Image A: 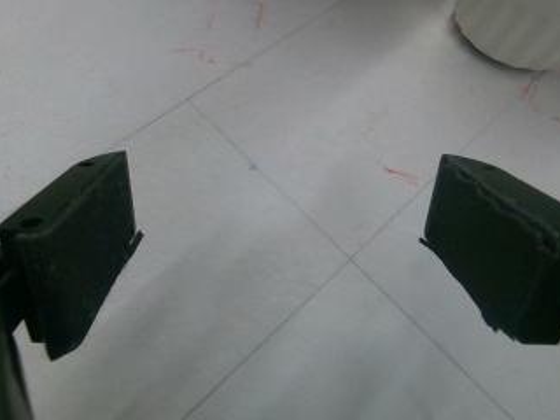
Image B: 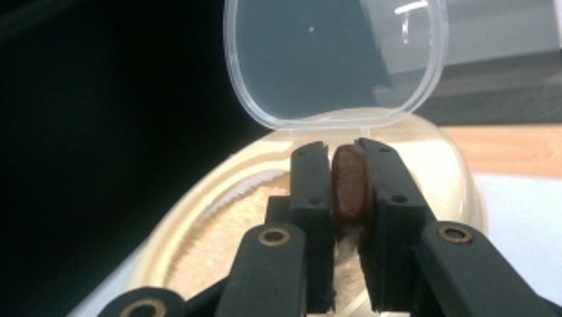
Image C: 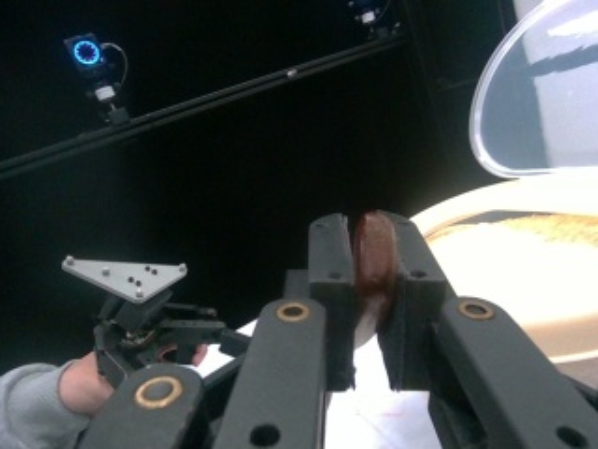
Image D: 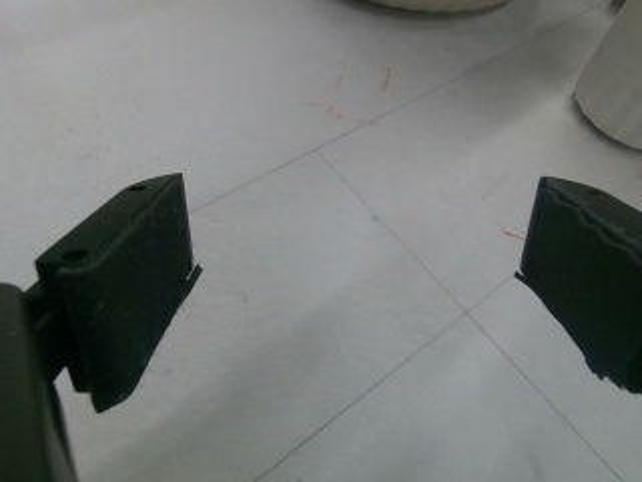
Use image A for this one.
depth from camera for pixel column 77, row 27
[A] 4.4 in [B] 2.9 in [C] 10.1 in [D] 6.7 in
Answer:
[D] 6.7 in
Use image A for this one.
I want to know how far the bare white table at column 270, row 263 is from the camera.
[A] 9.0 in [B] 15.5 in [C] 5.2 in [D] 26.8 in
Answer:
[C] 5.2 in
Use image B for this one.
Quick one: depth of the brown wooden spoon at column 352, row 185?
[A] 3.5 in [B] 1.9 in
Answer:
[A] 3.5 in
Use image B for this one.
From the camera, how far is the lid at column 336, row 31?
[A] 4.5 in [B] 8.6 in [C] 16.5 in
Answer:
[B] 8.6 in
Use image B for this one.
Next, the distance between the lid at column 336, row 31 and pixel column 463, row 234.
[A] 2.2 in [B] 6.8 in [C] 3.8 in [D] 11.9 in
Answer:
[B] 6.8 in
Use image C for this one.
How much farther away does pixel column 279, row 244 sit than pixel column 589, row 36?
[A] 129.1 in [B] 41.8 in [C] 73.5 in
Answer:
[B] 41.8 in
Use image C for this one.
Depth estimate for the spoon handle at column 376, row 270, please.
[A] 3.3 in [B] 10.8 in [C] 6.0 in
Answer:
[A] 3.3 in
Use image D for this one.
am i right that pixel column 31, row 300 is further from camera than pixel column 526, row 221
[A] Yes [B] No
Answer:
[B] No
